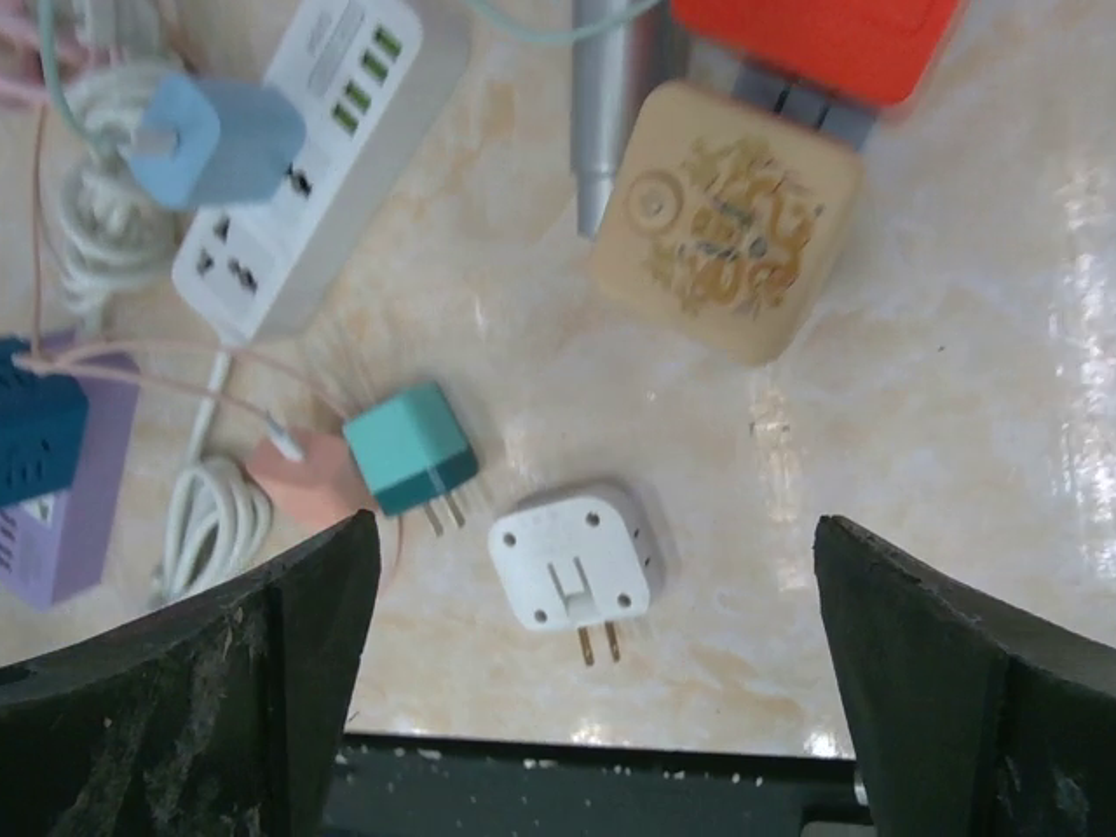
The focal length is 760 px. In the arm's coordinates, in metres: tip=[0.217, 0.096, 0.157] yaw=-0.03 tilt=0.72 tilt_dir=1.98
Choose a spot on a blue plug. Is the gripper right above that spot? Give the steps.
Blue plug: at (232, 122)
Spot straight below the gripper: (739, 397)
Gap right in the picture: about -0.157 m
Gap up in the picture: about 0.093 m
Picture right, in the arm's axes = (cos(yaw), sin(yaw)) = (cos(-0.03), sin(-0.03)) = (1.000, -0.030)
Picture up, in the arm's axes = (-sin(yaw), cos(yaw)) = (0.030, 1.000)
Move = gap right * picture right + gap up * picture up = -0.157 * (1.000, -0.030) + 0.093 * (0.030, 1.000) = (-0.154, 0.098) m
Goal = tip + move = (0.217, 0.096) + (-0.154, 0.098) = (0.063, 0.194) m
Distance to move = sqrt((-0.154)^2 + 0.098^2) = 0.183 m
Lined up (within 0.02 m)? 0.183 >= 0.02, so no
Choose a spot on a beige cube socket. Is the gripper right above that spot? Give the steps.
Beige cube socket: at (721, 236)
Spot straight below the gripper: (739, 397)
Gap right in the picture: about 0.010 m (measured in the arm's xy plane; from this camera angle, the point appears left of the landing spot)
Gap up in the picture: about 0.056 m
Picture right, in the arm's axes = (cos(yaw), sin(yaw)) = (cos(-0.03), sin(-0.03)) = (1.000, -0.030)
Picture up, in the arm's axes = (-sin(yaw), cos(yaw)) = (0.030, 1.000)
Move = gap right * picture right + gap up * picture up = 0.010 * (1.000, -0.030) + 0.056 * (0.030, 1.000) = (0.012, 0.056) m
Goal = tip + move = (0.217, 0.096) + (0.012, 0.056) = (0.229, 0.152) m
Distance to move = sqrt(0.012^2 + 0.056^2) = 0.057 m
Lined up (within 0.02 m)? 0.057 >= 0.02, so no
